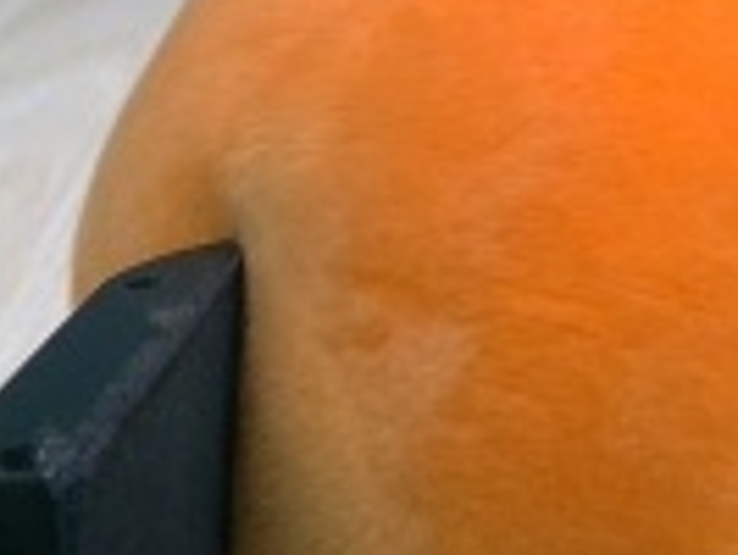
The distance from the camera to the toy at (679, 263) is 75 millimeters.
The spot at (108, 302) is at a depth of 85 millimeters.
Of the spot at (119, 52) and the spot at (463, 535), the more remote from the camera is the spot at (119, 52).
The distance between the lens and the spot at (596, 230) is 77 millimeters.
The spot at (152, 174) sits 99 millimeters from the camera.
The camera sees the spot at (529, 13) at a depth of 81 millimeters.
Looking through the camera, the spot at (208, 280) is about 87 millimeters away.
